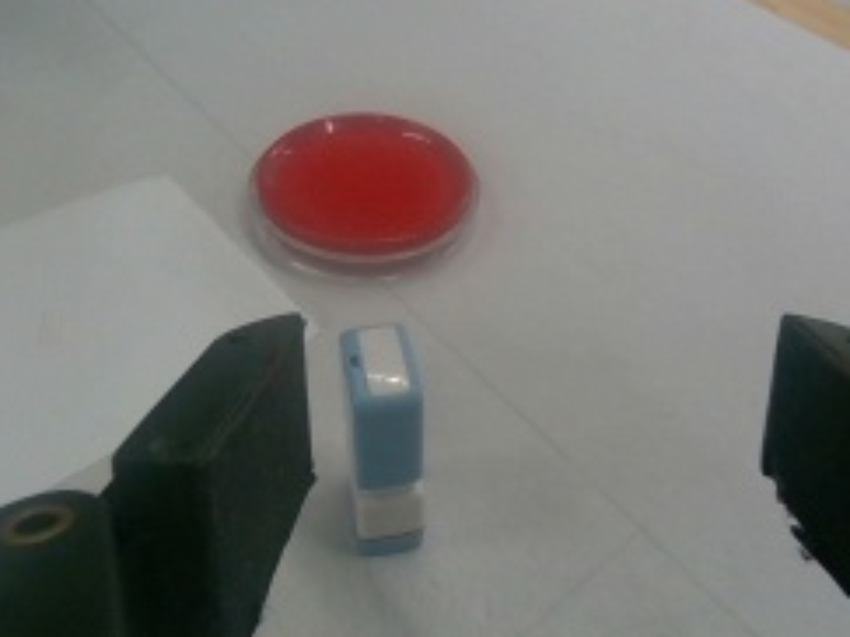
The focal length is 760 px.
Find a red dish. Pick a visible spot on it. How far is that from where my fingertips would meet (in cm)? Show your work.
Where the fingertips would meet: pixel (531, 369), depth ≈ 11.2 cm
Red dish: pixel (362, 180), depth ≈ 26.9 cm
Forward = object depth − fingertip depth = 26.9 − 11.2 = 15.7 cm
Right of the fingertips ≈ -4.7 cm
Down from the fingertips ≈ -5.7 cm
Distance = √(forward² + right² + down²) = √(15.7² + (-4.7)² + (-5.7)²) = 17.4 cm
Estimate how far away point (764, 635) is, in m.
0.184
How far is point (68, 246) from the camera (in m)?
0.253
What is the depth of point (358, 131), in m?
0.286
